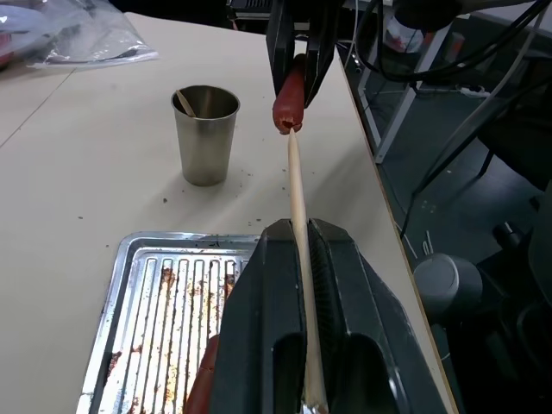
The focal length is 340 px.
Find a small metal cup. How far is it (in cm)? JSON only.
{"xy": [205, 134], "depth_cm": 29.0}
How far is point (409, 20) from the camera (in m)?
0.281
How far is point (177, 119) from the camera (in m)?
0.293
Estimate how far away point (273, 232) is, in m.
0.081
